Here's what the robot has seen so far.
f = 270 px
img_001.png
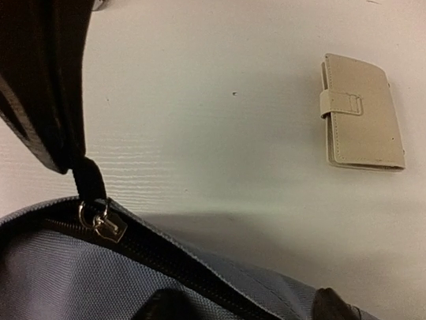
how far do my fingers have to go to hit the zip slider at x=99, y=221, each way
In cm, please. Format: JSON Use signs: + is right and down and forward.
{"right_cm": -4.9, "down_cm": -3.7, "forward_cm": -0.1}

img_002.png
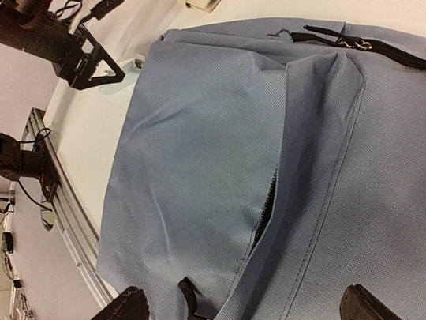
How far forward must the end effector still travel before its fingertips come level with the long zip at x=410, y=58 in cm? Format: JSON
{"estimate_cm": 11.9}

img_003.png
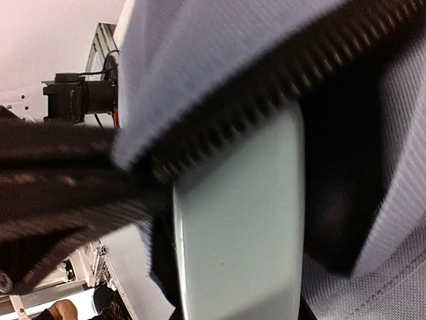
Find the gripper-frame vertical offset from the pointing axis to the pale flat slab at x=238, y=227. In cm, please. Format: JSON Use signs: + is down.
{"down_cm": -4.8}

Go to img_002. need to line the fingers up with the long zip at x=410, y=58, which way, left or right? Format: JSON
{"estimate": "right"}

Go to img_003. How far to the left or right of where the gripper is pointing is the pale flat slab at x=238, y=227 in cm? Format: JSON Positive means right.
{"right_cm": -0.4}

